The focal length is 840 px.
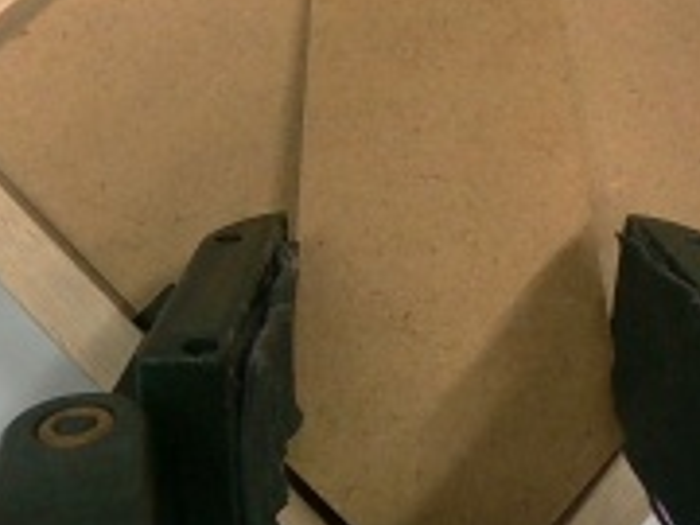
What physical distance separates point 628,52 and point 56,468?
95 mm

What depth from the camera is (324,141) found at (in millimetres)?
102

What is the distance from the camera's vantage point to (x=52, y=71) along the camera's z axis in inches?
4.80

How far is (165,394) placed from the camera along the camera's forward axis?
69 millimetres

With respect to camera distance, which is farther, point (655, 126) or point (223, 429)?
point (655, 126)

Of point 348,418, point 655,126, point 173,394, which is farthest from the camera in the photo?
point 655,126

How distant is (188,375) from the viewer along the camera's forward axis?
2.72 inches

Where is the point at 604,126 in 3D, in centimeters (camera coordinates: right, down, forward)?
(3.5, -1.9, 11.6)

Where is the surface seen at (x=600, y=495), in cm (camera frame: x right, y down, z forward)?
(2.8, 2.6, 9.2)

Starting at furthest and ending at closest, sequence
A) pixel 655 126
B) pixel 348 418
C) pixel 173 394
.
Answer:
pixel 655 126, pixel 348 418, pixel 173 394

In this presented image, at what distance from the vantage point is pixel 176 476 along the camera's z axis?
0.07 m

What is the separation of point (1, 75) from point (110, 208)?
0.03 meters

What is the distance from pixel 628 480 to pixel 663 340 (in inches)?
0.83

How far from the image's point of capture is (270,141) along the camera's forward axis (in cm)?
11.8

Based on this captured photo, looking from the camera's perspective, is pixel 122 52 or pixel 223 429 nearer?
pixel 223 429

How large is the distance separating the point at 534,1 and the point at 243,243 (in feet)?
0.19

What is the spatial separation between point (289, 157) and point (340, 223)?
0.067 ft

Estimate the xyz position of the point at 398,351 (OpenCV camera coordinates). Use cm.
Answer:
(0.6, 1.0, 9.4)

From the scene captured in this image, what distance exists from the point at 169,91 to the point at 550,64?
0.05 metres

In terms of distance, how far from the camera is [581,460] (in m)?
0.09

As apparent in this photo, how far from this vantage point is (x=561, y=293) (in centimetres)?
9.5

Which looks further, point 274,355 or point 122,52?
point 122,52

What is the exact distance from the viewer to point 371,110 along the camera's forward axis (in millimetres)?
103
